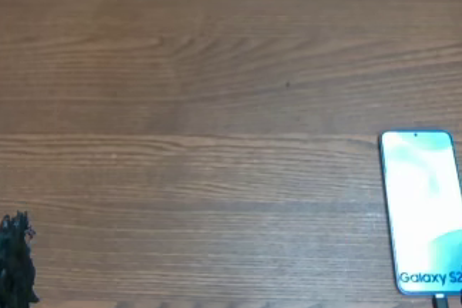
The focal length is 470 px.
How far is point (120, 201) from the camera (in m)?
0.46
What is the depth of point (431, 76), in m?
0.53
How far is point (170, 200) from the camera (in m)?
0.46
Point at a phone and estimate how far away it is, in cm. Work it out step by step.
Position in the image: (427, 210)
Endpoints: (418, 132), (436, 292)
Size in the image = √((436 − 418)² + (292 − 132)²) = 161 px
True size ≈ 15.4 cm
Depth = focal length × true size ÷ size in the image = 470 × 15.4 ÷ 161 = 45.0 cm
